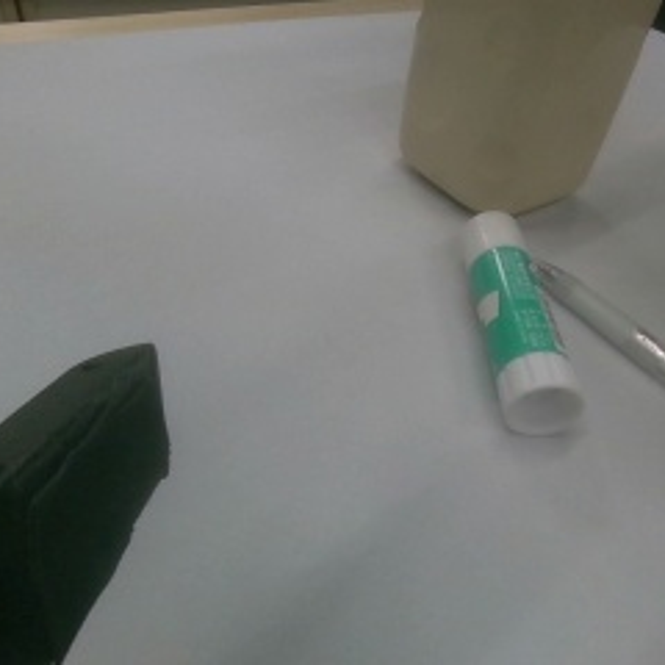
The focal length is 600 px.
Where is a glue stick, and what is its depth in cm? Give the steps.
Pixel: (538, 394)
Opposite edges: (485, 333), (549, 315)
Size in the image = sqrt((549 - 485)^2 + (333 - 315)^2) = 66 px
Actual size: about 2.2 cm
Depth = focal length * actual size / size in the image = 600 * 2.2 / 66 = 20.0 cm
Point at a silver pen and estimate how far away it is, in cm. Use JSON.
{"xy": [599, 314], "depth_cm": 23.6}
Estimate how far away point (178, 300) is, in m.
0.222
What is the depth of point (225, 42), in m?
0.410
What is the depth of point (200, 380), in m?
0.197
